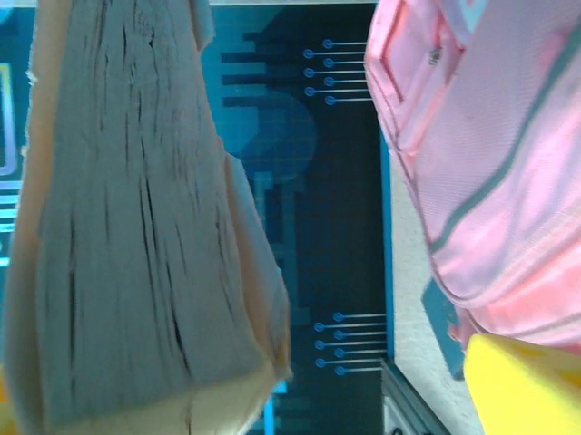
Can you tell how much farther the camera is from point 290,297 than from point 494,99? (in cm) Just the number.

49.6

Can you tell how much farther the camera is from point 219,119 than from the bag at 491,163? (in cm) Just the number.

48.1

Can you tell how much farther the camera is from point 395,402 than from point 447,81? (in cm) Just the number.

36.1

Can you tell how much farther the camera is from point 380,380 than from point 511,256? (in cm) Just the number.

52.0

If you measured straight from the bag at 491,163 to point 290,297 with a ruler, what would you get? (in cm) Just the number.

54.3

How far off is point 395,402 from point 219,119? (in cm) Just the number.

62.1

